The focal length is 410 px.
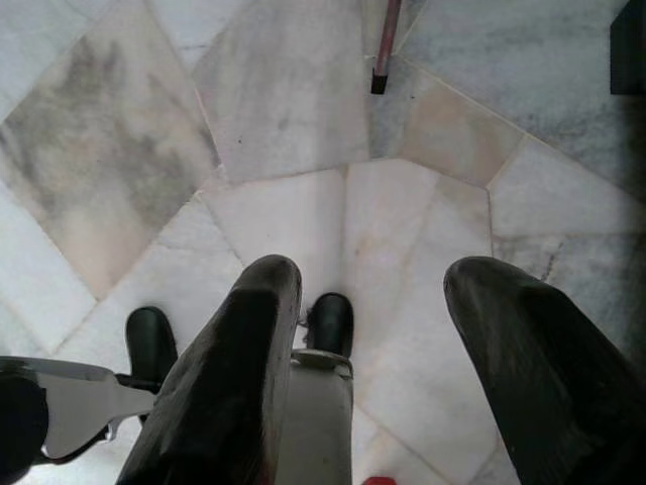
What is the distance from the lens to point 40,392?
34.4cm

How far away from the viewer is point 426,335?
654 mm

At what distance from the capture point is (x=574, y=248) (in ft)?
2.166

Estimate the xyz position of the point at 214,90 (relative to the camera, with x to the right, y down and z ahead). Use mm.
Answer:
(-177, -239, 662)

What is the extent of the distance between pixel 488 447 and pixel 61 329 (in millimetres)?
709

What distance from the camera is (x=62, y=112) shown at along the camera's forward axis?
2.177 ft

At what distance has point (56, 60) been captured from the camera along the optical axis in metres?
0.666

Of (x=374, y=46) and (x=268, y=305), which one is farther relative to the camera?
(x=374, y=46)

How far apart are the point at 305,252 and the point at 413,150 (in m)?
0.239

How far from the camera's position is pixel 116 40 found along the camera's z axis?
666mm

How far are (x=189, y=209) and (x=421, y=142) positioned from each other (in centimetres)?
38.9

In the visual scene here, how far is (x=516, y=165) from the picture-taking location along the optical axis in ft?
2.173

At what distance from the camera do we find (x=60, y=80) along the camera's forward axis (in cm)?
66.5

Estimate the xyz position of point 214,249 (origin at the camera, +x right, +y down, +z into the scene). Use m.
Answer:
(-0.174, 0.017, 0.654)

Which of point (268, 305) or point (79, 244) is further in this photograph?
point (79, 244)

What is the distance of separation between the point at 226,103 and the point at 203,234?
8.48 inches

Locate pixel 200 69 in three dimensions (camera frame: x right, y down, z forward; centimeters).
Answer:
(-20.0, -27.4, 66.3)

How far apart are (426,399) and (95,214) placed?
609 mm

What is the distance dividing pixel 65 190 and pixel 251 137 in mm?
315

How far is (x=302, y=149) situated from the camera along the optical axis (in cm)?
65.9
